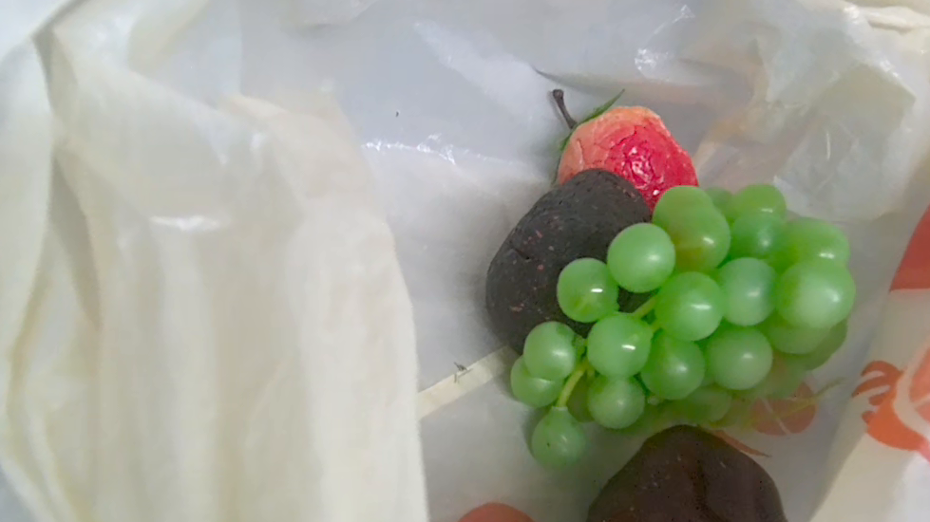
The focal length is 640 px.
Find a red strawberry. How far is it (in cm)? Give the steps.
Pixel: (619, 142)
Endpoints: (567, 140), (694, 168)
Apparent size = sqrt((694 - 567)^2 + (168 - 140)^2) = 130 px
Actual size: about 5.4 cm
Depth = focal length * actual size / apparent size = 640 * 5.4 / 130 = 26.6 cm
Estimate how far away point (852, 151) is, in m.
0.21
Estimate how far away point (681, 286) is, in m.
0.19
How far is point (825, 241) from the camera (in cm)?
18.8
